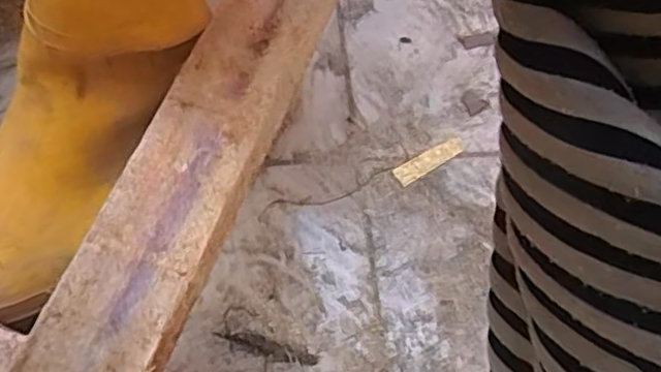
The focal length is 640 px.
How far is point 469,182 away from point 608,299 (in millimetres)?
353

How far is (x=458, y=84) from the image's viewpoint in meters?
0.506

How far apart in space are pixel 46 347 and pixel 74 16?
151 mm

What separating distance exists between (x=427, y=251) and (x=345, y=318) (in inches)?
2.90

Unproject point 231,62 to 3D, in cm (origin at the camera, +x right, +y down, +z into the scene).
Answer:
(-5.7, -7.1, 36.9)

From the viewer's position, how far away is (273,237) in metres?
0.431

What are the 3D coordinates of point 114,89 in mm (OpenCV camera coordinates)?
(-130, -58, 385)

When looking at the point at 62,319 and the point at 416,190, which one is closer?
the point at 62,319

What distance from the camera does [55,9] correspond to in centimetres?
27.3

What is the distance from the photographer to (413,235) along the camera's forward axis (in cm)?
43.9

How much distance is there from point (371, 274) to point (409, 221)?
0.160ft

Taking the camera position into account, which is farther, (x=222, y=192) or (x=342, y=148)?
(x=342, y=148)

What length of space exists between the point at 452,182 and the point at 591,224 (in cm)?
35.3

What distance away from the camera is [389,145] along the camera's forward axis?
0.475 m

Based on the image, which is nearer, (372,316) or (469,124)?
(372,316)

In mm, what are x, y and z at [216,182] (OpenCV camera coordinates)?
(-60, -2, 335)

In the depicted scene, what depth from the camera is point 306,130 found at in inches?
18.76

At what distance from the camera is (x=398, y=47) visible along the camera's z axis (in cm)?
52.2

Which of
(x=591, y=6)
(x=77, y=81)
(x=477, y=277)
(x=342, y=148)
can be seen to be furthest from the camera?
(x=342, y=148)

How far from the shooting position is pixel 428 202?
0.452 metres

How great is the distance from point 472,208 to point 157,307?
23.7 centimetres

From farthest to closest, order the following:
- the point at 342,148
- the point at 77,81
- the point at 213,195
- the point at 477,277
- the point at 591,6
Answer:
the point at 342,148
the point at 477,277
the point at 77,81
the point at 213,195
the point at 591,6

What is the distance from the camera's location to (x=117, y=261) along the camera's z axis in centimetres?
31.5
